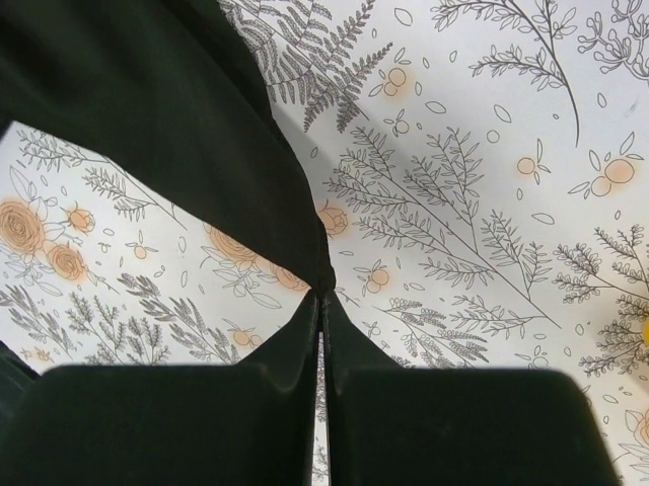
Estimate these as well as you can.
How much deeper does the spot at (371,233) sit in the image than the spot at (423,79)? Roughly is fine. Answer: 0.03 m.
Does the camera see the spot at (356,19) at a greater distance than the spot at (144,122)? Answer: No.
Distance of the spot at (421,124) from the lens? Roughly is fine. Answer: 0.20 m.
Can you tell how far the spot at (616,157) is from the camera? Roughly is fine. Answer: 0.19 m.
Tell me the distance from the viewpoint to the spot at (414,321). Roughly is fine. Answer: 0.24 m.
